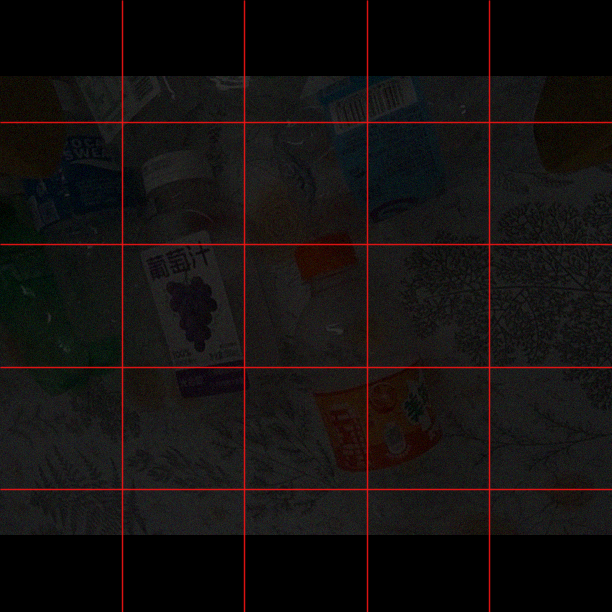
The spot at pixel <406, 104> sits 178 millimetres from the camera.
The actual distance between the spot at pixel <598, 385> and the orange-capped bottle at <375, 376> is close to 110 millimetres.
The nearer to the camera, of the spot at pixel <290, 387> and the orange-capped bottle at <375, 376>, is the orange-capped bottle at <375, 376>.
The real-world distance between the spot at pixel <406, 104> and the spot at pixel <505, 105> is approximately 40 millimetres.
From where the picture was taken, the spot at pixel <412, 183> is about 193 millimetres away.
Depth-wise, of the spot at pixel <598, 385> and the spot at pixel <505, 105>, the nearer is the spot at pixel <505, 105>.
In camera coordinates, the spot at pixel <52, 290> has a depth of 334 millimetres.
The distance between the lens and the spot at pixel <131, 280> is 301 millimetres.
